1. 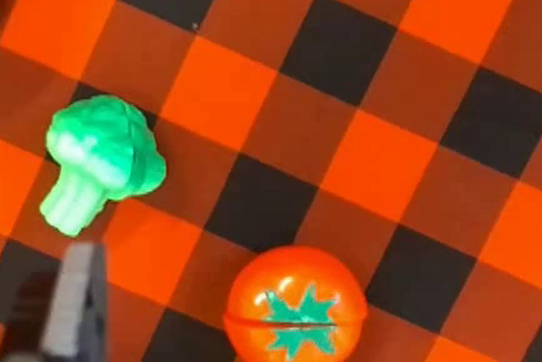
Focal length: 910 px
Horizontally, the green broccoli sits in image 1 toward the left.
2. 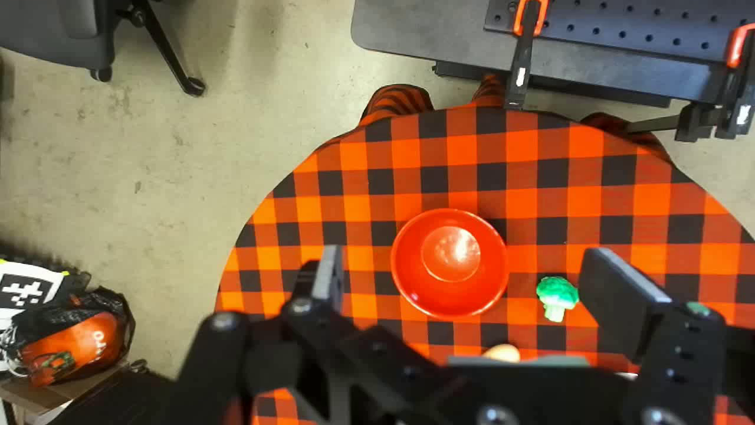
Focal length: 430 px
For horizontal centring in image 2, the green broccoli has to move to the left.
